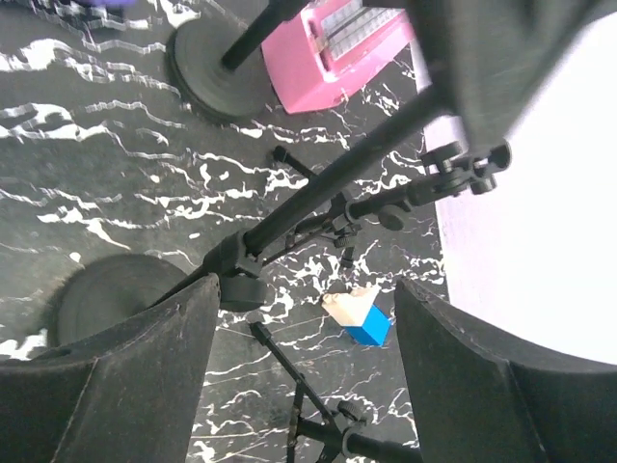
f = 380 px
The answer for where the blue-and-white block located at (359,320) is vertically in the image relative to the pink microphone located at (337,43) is down.
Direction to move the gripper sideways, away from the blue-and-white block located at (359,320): left.
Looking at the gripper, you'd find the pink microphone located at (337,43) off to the right in this shot.
